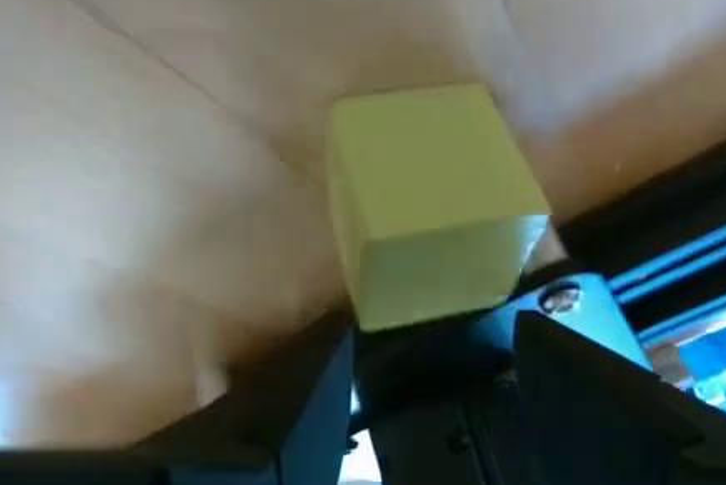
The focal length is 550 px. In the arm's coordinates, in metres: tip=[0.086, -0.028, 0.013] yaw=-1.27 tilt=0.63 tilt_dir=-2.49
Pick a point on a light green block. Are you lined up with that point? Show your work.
Light green block: at (432, 199)
Going straight down, the gripper lands at: (398, 229)
Error right in the picture ≈ -0.002 m
Error up in the picture ≈ 0.037 m
Picture right, in the arm's axes = (cos(yaw), sin(yaw)) = (cos(-1.27), sin(-1.27)) = (0.296, -0.955)
Picture up, in the arm's axes = (-sin(yaw), cos(yaw)) = (0.955, 0.296)
Move = error right × picture right + error up × picture up = -0.002 × (0.296, -0.955) + 0.037 × (0.955, 0.296) = (0.035, 0.013) m
New position = tip + move = (0.086, -0.028) + (0.035, 0.013) = (0.121, -0.015) m
Length of the move = √(0.035² + 0.013²) = 0.037 m
Lined up (within 0.02 m)? 0.037 ≥ 0.02, so no
